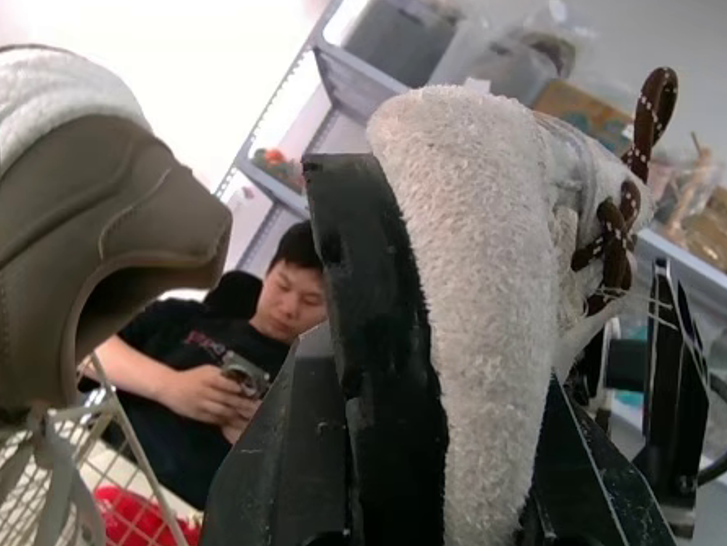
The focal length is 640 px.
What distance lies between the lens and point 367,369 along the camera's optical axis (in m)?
0.064

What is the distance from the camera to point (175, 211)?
224 millimetres

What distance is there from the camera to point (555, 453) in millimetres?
66

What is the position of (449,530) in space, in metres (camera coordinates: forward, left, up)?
(0.062, -0.008, -0.025)

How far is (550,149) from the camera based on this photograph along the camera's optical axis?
82mm

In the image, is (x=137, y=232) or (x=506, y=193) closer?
(x=506, y=193)

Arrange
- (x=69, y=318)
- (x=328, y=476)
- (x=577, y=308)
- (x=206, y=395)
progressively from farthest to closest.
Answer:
(x=206, y=395)
(x=69, y=318)
(x=577, y=308)
(x=328, y=476)

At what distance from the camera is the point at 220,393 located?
1.033 meters

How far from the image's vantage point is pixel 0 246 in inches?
7.87

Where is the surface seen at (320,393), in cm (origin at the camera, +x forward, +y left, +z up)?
(7.2, 0.5, -1.3)

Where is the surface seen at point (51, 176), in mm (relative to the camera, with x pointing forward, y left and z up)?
(209, 104, 32)

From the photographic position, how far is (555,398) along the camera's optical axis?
7.4 cm

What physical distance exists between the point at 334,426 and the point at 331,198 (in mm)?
25

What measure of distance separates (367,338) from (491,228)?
1.6cm

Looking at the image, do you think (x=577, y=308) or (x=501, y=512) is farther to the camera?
(x=577, y=308)

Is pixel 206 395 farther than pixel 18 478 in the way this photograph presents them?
Yes

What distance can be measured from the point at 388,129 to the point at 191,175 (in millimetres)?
182

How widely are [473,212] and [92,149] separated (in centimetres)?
18.9

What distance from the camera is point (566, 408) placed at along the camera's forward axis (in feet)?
0.239

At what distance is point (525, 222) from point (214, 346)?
3.853 feet

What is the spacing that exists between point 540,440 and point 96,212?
18.4 cm

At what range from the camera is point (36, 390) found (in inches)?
8.12

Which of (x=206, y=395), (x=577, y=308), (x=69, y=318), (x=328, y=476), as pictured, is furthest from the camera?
(x=206, y=395)
